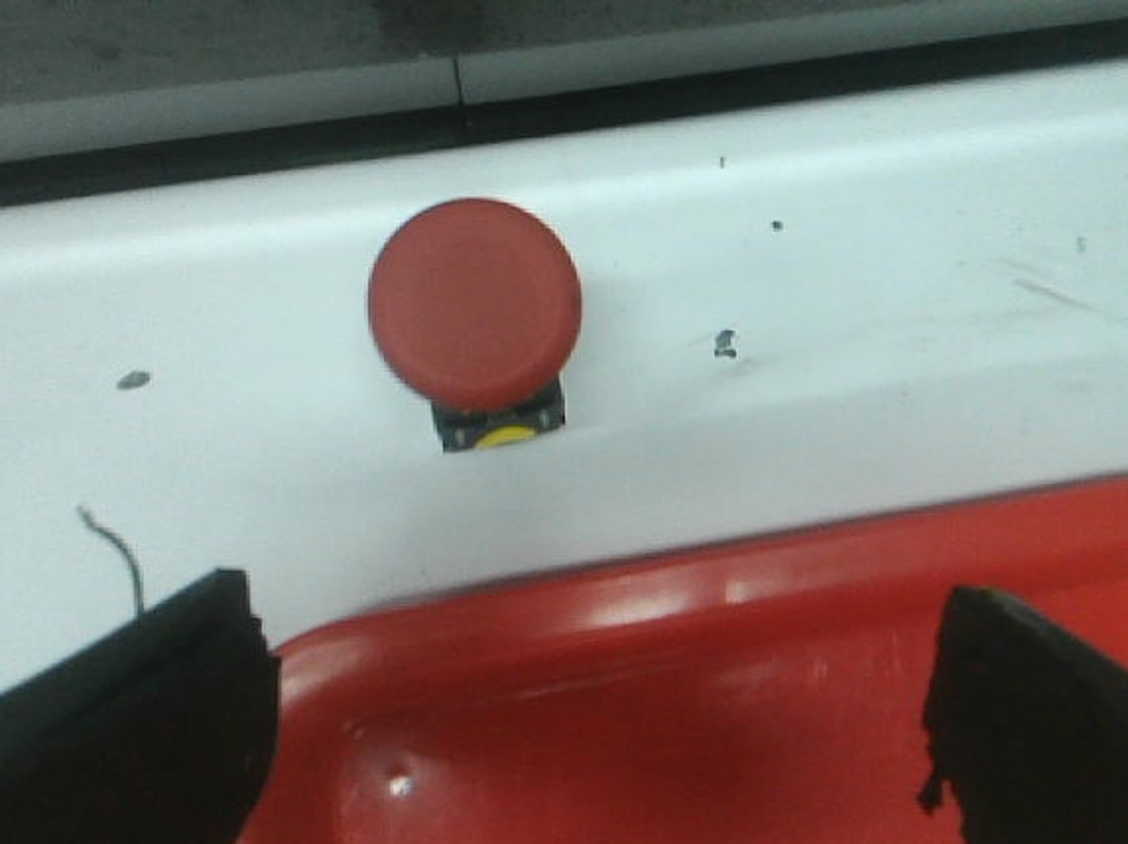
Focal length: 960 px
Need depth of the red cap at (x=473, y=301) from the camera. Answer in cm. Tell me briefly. About 18.0 cm.
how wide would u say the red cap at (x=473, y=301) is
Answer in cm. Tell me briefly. roughly 3.9 cm
